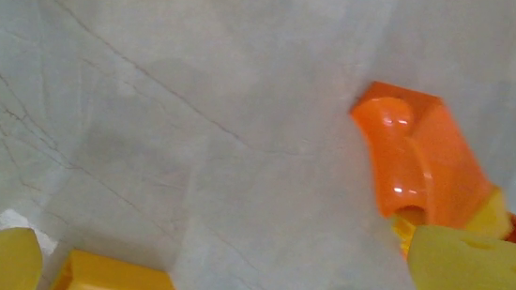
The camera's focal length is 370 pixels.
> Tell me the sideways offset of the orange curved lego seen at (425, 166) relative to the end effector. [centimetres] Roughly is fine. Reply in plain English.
8 centimeters right, approximately.
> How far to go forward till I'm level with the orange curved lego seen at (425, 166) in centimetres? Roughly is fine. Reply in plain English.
Looks like 5 centimeters.
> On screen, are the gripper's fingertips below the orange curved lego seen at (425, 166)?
Yes.
